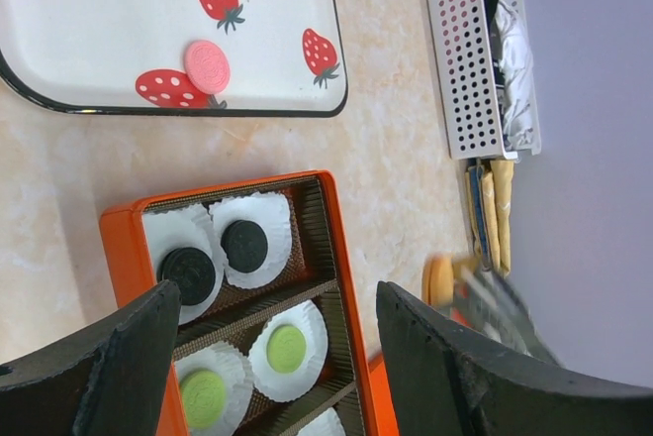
Input: For a narrow frame that holds only half the photo, left or right, which half should go in so the pink cookie at (x=206, y=61) is included?
Output: Left
Input: If you stood in front of the camera looking at it, would the strawberry-printed tray at (x=86, y=54) be on your right?
Output: Yes
